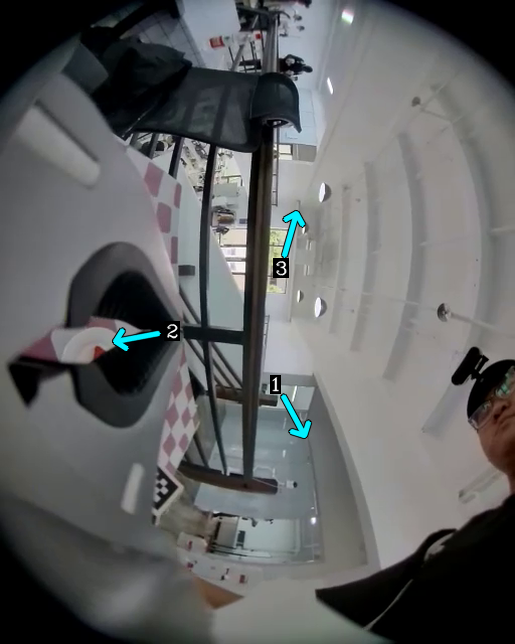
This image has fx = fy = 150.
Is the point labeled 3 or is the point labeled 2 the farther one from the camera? The point labeled 3.
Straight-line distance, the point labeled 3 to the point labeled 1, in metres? 7.22 m.
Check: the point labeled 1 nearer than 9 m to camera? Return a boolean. True
